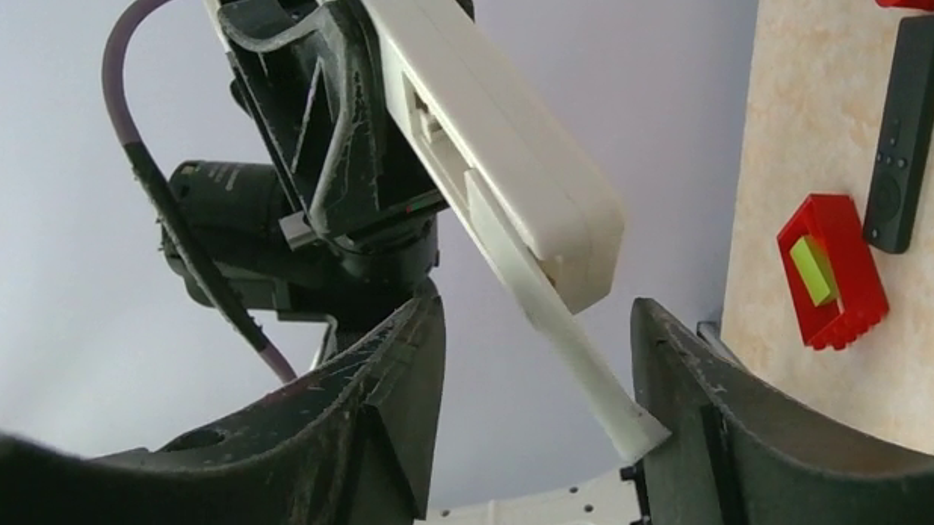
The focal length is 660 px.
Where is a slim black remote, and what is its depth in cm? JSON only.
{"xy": [922, 41], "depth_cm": 39.9}
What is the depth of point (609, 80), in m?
0.725
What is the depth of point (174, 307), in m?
0.730
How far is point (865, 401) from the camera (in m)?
0.464
